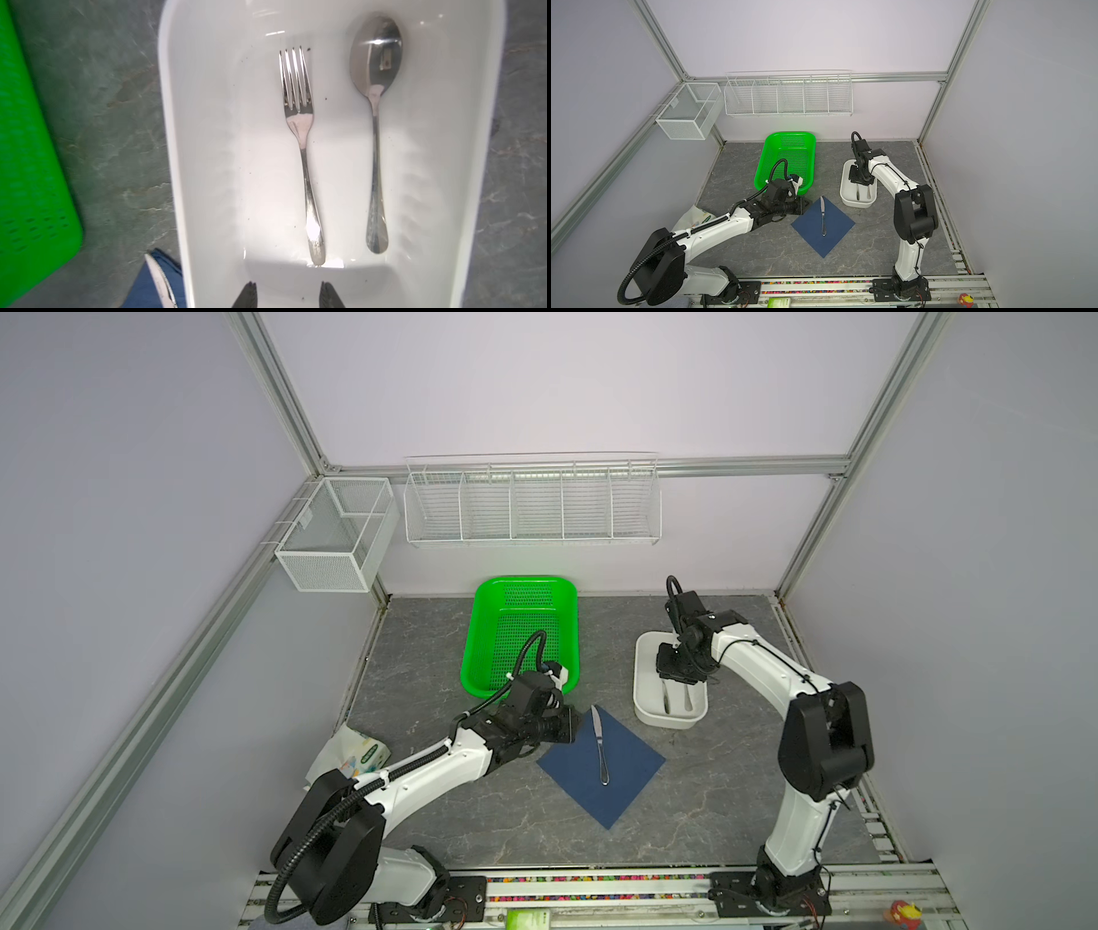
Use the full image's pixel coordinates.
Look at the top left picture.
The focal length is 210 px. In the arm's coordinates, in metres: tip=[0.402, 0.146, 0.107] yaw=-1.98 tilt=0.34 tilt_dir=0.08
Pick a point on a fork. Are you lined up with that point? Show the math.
Fork: pixel (304, 160)
Spot straight below the gripper: (301, 220)
Offset right in the image ≈ 0.001 m
Offset up in the image ≈ 0.051 m
Image right, in the arm's axes = (cos(yaw), sin(yaw)) = (cos(-1.98), sin(-1.98)) = (-0.398, -0.917)
Image up, in the arm's axes = (-sin(yaw), cos(yaw)) = (0.917, -0.398)
Move = offset right × image right + offset up × image up = 0.001 × (-0.398, -0.917) + 0.051 × (0.917, -0.398) = (0.046, -0.021) m
Target = tip + move = (0.402, 0.146) + (0.046, -0.021) = (0.448, 0.125) m
Length of the move = √(0.046² + (-0.021)²) = 0.051 m
Lined up (within 0.02 m)? 0.051 ≥ 0.02, so no
